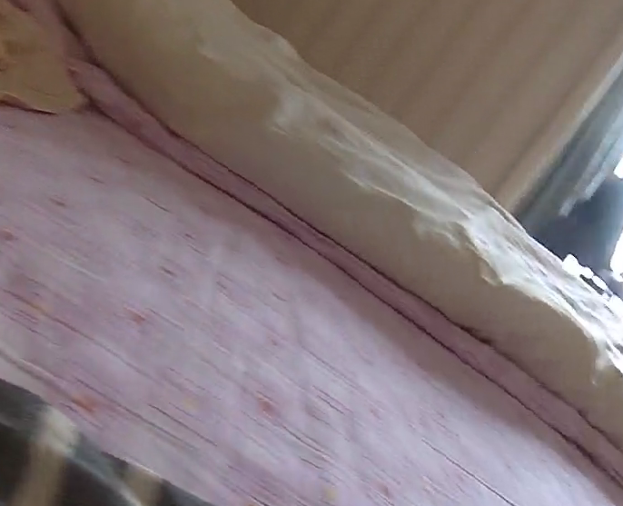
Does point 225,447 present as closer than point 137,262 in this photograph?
Yes

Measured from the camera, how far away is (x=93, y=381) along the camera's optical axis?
27.4cm

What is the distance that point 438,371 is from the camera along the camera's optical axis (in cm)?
63.0

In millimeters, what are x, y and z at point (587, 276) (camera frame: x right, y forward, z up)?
(1024, 2363, -45)

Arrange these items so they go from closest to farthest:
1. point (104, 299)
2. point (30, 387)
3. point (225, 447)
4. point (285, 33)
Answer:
point (30, 387) < point (225, 447) < point (104, 299) < point (285, 33)

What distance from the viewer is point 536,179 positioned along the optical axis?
2189 mm

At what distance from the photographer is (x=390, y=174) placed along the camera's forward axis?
2.498 feet

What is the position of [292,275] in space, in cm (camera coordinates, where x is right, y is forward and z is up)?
(-1.6, 58.2, -1.9)

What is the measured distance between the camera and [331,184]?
2.254 feet

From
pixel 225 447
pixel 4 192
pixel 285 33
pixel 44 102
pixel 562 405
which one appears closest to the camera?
pixel 225 447

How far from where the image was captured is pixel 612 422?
796 millimetres

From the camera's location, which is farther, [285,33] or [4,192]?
[285,33]

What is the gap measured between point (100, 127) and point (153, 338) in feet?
1.116

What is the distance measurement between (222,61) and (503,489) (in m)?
0.481

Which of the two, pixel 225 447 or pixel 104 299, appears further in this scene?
pixel 104 299

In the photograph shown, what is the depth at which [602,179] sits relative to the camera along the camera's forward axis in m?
2.410

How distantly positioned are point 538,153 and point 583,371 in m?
1.518

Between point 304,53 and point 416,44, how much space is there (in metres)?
0.380

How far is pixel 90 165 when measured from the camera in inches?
20.07

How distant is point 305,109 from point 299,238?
15.2 cm

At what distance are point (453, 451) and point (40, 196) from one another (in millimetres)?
346

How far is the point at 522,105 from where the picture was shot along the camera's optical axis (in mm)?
2145

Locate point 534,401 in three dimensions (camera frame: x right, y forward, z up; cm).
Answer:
(26.8, 75.8, -16.3)
